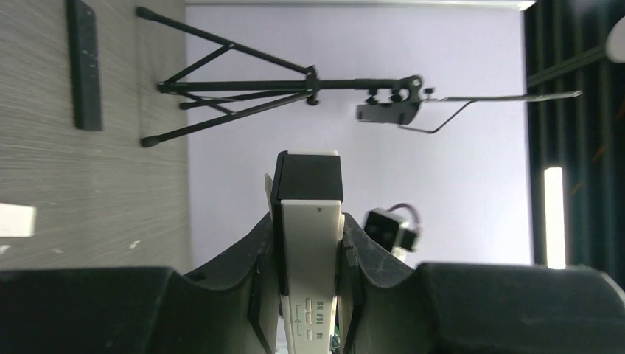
- Find which of the dark slim bar @ <83, 62> and the white remote control @ <311, 222> lies farther from the camera.
= dark slim bar
- Does the surface at <570, 147> fall at a range of less than 500 cm from the camera? (yes/no)
= Yes.
- What's the depth of the surface at <494, 119> in this frame? Measure in centimetres. Digits only.
= 90
- is the surface at <405, 88> nearer to camera compared to the surface at <545, 255>
(yes/no)
= Yes.
